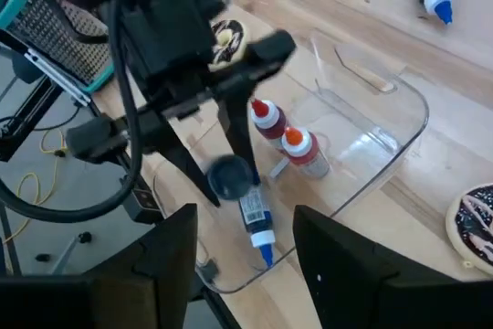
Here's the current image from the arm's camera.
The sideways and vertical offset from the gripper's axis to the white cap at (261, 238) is 1.5 in to the right and 5.7 in down.
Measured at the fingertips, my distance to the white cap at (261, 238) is 9.9 in.
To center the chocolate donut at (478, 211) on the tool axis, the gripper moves 8.7 in to the right and 3.0 in down.
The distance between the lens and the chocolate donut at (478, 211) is 10.4 in.
